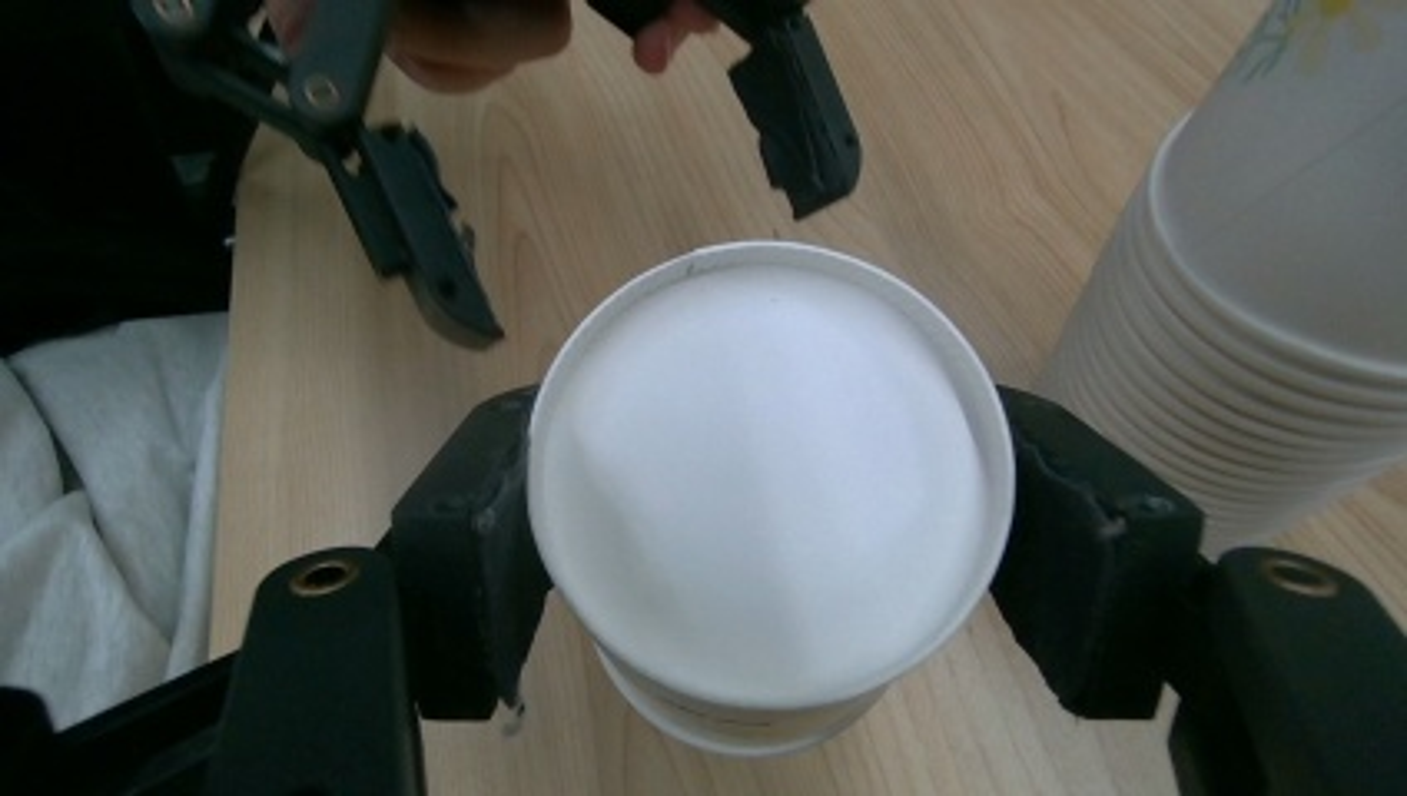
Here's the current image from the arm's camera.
The true width of the white paper cup at pixel (768, 456) is 54 mm.
As for the white cloth at pixel (111, 393) and the white paper cup at pixel (768, 456), the farther away is the white cloth.
Taking depth into account, the white cloth at pixel (111, 393) and the white paper cup at pixel (768, 456) are 318 mm apart.
